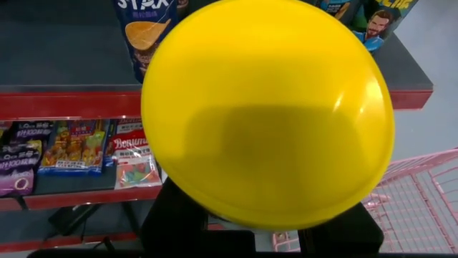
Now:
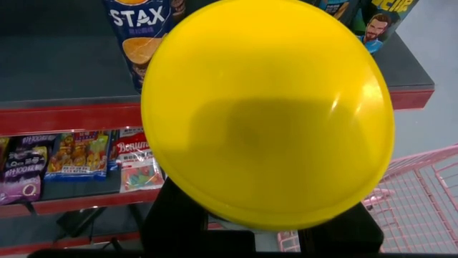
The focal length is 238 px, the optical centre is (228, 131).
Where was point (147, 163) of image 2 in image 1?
[143, 159]
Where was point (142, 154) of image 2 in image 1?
[139, 151]
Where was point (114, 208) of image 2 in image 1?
[109, 205]
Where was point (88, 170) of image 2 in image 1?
[83, 166]
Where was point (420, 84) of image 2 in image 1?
[419, 84]
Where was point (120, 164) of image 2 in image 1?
[116, 160]
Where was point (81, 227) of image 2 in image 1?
[73, 226]
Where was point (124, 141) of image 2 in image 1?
[121, 137]
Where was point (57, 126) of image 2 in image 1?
[51, 112]
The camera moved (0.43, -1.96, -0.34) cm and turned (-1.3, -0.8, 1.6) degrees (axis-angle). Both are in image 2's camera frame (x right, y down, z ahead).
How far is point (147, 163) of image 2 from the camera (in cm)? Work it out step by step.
Match in image 1: (143, 159)
Lens distortion: small
With the camera's turn undone = (143, 159) rotated by (1.3, 0.8, -1.6) degrees = (148, 156)
Parallax in y = 156 - 163 = -7 px, too small to triangulate
Depth ~ 70.7 cm
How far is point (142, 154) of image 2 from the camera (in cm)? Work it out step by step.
Match in image 1: (139, 151)
Lens distortion: small
With the camera's turn undone = (139, 151) rotated by (1.3, 0.8, -1.6) degrees = (143, 148)
Parallax in y = 148 - 154 = -6 px, too small to triangulate
Depth ~ 70.8 cm
